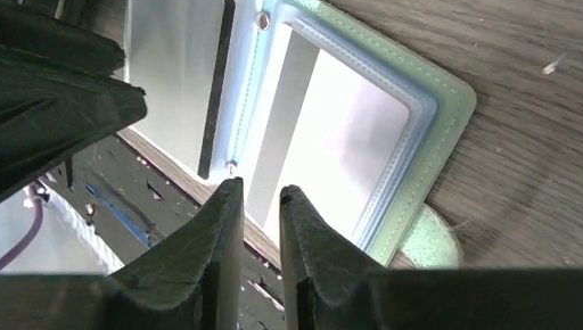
Relative to the camera, the spot at pixel (x=297, y=91) sits at a depth of 165 mm.
Relative to the camera, the spot at pixel (x=410, y=65) sits at a depth of 140 mm.
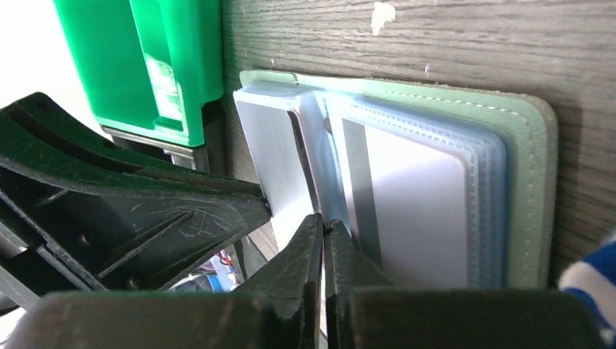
Relative to the camera, the spot at pixel (x=35, y=86) sits at a depth of 611 mm.
Relative to the camera, the spot at pixel (x=328, y=89) sits at a depth of 133 mm.
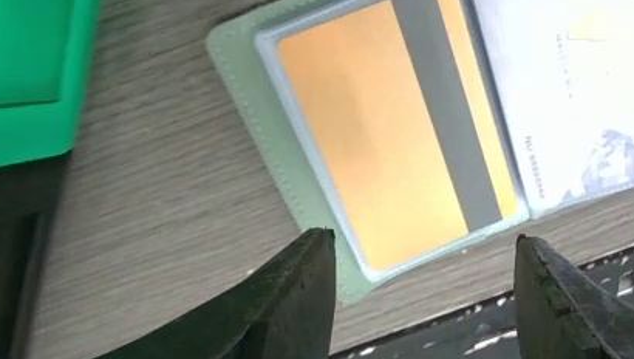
Relative to the camera, the spot at pixel (x=187, y=79) sits at a depth of 206 mm.
Relative to the camera, the spot at pixel (x=563, y=279) sits at a depth of 108 mm.
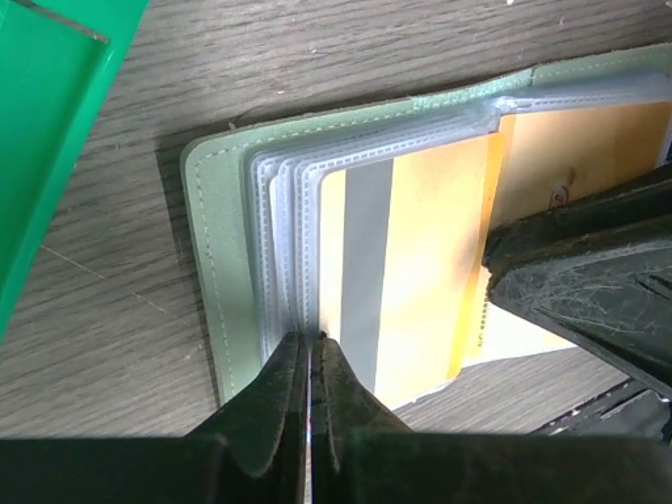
Relative to the camera, the spot at pixel (x=63, y=295) sits at a depth of 122 mm.
Relative to the camera, the spot at pixel (x=62, y=242) sits at a depth of 117 mm.
